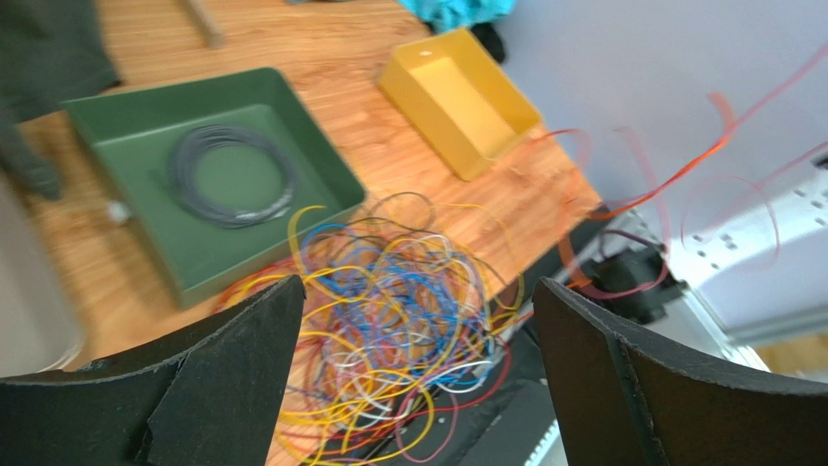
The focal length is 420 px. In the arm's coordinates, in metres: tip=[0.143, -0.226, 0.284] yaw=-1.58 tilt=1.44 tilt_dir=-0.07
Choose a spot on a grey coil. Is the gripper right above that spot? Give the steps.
Grey coil: at (208, 138)
Spot straight below the gripper: (271, 407)
Gap right in the picture ≈ -0.115 m
Gap up in the picture ≈ 0.251 m
Picture right, in the arm's axes = (cos(yaw), sin(yaw)) = (cos(-1.58), sin(-1.58)) = (-0.009, -1.000)
Picture up, in the arm's axes = (-sin(yaw), cos(yaw)) = (1.000, -0.009)
Move = gap right * picture right + gap up * picture up = -0.115 * (-0.009, -1.000) + 0.251 * (1.000, -0.009) = (0.252, 0.113) m
Goal = tip + move = (0.143, -0.226) + (0.252, 0.113) = (0.395, -0.113) m
Length of the move = sqrt(0.252^2 + 0.113^2) = 0.276 m
Lined up (within 0.02 m)? 0.276 >= 0.02, so no
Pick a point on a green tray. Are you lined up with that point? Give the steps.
Green tray: at (133, 123)
Spot straight below the gripper: (271, 407)
Gap right in the picture ≈ -0.177 m
Gap up in the picture ≈ 0.231 m
Picture right, in the arm's axes = (cos(yaw), sin(yaw)) = (cos(-1.58), sin(-1.58)) = (-0.009, -1.000)
Picture up, in the arm's axes = (-sin(yaw), cos(yaw)) = (1.000, -0.009)
Move = gap right * picture right + gap up * picture up = -0.177 * (-0.009, -1.000) + 0.231 * (1.000, -0.009) = (0.233, 0.175) m
Goal = tip + move = (0.143, -0.226) + (0.233, 0.175) = (0.376, -0.051) m
Length of the move = sqrt(0.233^2 + 0.175^2) = 0.291 m
Lined up (within 0.02 m)? 0.291 >= 0.02, so no
